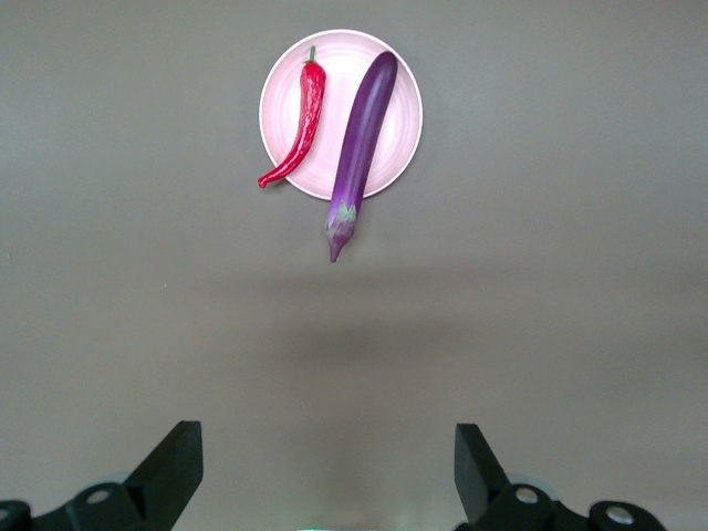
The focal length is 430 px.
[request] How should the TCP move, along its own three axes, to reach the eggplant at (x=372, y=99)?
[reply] 1 inch right, 9 inches up and 14 inches forward
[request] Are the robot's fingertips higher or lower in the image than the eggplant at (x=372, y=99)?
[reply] lower
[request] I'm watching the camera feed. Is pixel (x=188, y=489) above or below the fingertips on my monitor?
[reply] below
